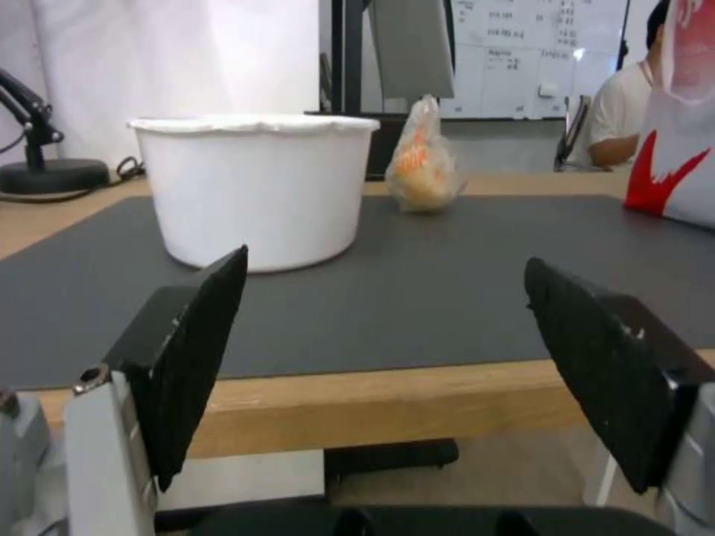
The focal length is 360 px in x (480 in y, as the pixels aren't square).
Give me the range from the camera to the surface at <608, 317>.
around 85 millimetres
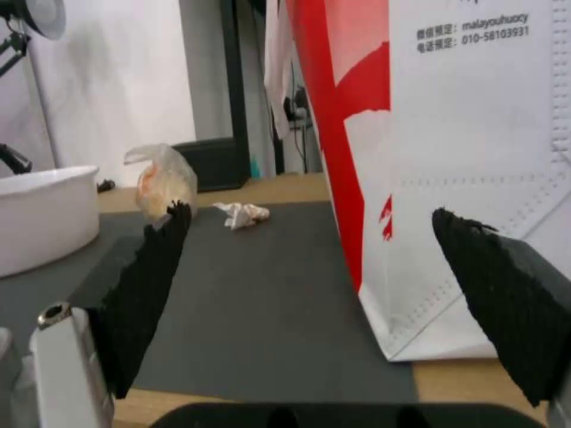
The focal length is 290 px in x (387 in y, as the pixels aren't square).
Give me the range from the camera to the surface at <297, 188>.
around 679 millimetres
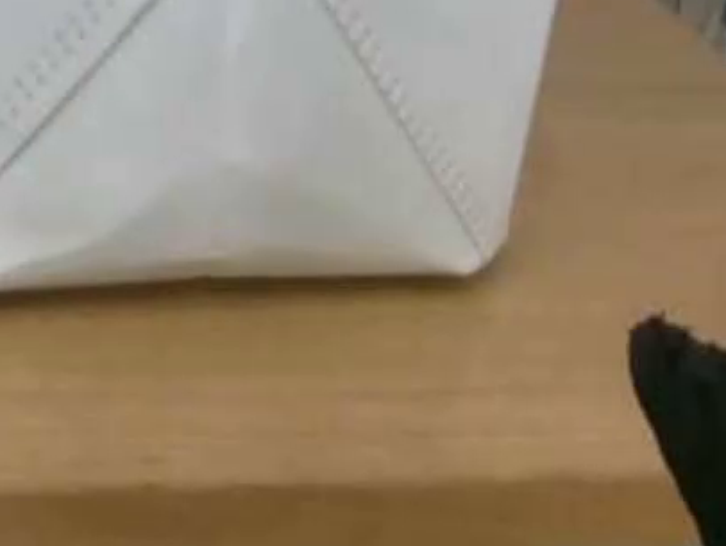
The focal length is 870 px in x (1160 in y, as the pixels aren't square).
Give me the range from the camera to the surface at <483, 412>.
around 270 millimetres
